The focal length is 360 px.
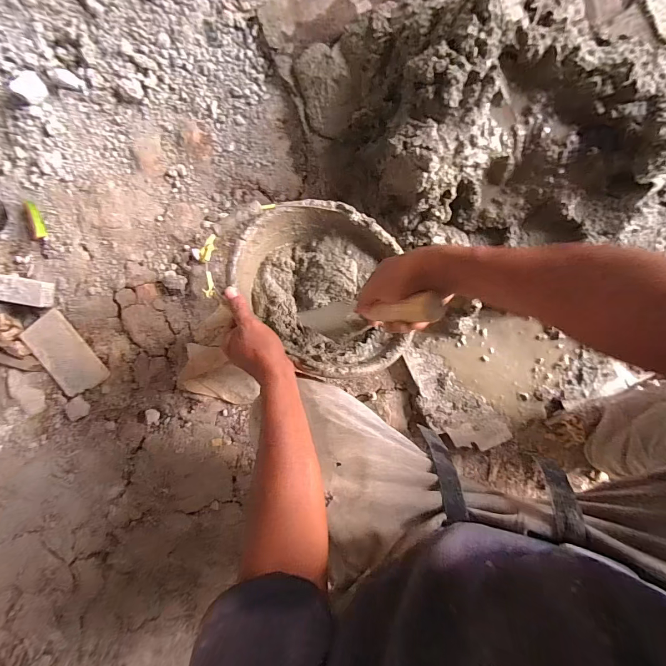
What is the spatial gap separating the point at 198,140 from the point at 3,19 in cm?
43.8

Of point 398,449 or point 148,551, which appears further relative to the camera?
point 148,551

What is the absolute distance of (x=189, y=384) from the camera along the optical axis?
0.754 meters

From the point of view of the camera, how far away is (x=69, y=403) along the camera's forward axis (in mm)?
768

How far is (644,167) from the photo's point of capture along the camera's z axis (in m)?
0.487

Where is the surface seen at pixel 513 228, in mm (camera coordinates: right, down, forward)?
(299, -173, 591)

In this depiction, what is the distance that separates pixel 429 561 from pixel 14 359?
2.945 ft

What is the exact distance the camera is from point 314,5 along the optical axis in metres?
0.675

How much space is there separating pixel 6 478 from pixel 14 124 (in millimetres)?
735

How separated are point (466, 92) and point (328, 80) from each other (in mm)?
281

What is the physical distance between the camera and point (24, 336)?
77.6 centimetres

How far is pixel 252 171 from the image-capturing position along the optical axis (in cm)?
75.0

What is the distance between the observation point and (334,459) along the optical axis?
1.455 feet

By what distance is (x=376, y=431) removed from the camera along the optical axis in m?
0.481

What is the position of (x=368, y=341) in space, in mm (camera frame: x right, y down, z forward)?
(56, 13, 559)

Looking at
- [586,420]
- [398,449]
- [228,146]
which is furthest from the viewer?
[228,146]

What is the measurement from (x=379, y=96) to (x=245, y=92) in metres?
0.286

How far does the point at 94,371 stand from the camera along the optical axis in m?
0.777

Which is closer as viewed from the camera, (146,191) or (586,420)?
(586,420)

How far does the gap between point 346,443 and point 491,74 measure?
0.548 meters

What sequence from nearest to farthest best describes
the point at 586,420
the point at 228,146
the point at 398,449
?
the point at 398,449, the point at 586,420, the point at 228,146

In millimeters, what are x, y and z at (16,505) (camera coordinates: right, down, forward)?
(-669, 364, 755)
